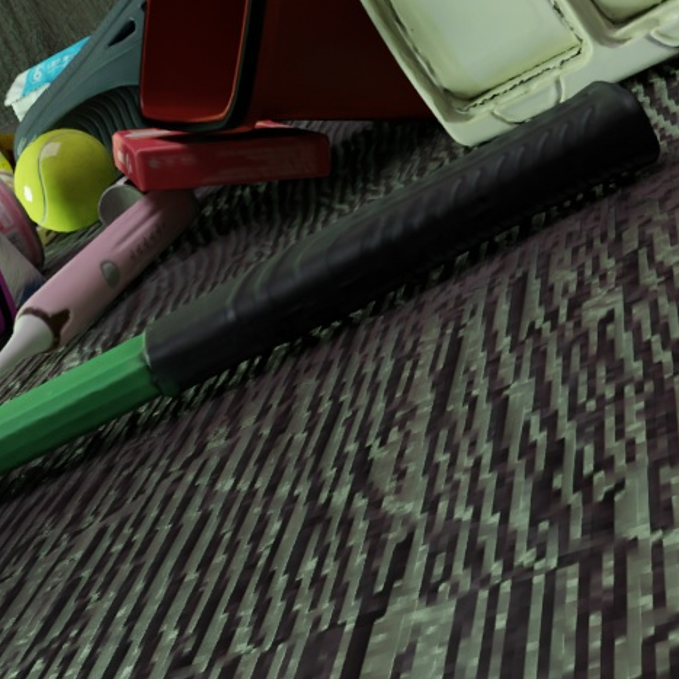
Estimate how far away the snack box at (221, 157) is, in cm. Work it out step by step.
Endpoints: (114, 161), (331, 154)
True size ≈ 10.7 cm
Apparent size = √((331 - 114)² + (161 - 154)²) = 217 px
Focal length ≈ 1330 px
Depth = focal length · true size / apparent size = 1330 · 10.7 / 217 = 65.6 cm
